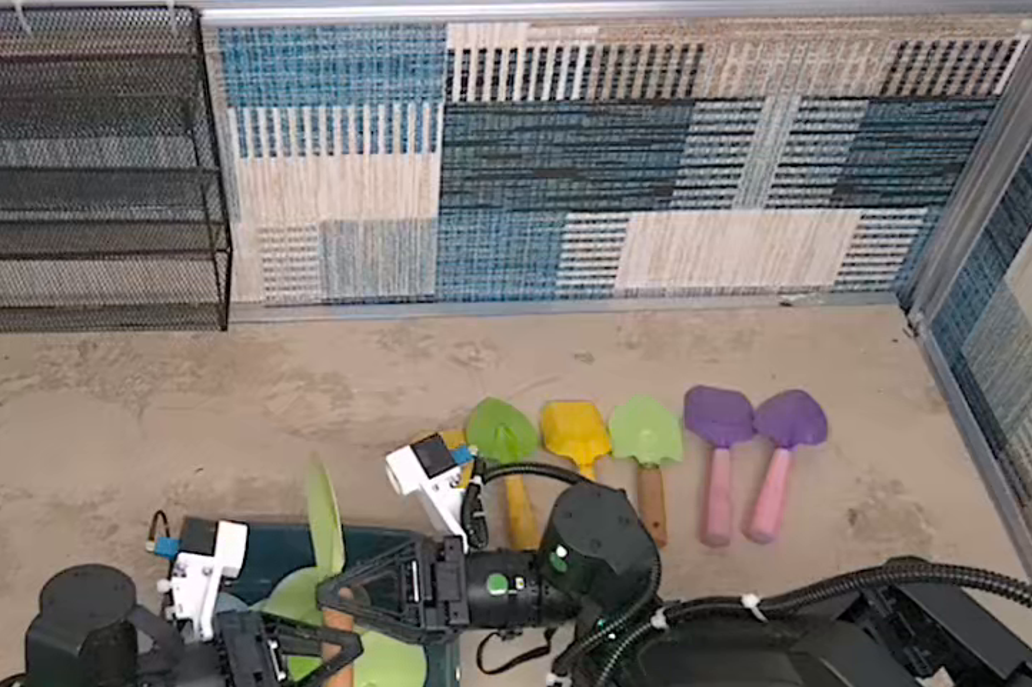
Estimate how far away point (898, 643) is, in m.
0.57
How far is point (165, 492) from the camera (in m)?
1.07
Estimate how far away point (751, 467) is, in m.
1.09
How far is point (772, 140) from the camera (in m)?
1.11
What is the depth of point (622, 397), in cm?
113.9
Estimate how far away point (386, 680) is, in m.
0.94
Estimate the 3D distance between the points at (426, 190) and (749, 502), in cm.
45.8
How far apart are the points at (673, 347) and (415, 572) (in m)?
0.58
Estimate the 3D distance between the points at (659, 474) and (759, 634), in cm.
47.3
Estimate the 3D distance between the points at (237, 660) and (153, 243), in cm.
62.1
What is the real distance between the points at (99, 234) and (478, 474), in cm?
58.1
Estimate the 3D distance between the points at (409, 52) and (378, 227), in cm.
22.0
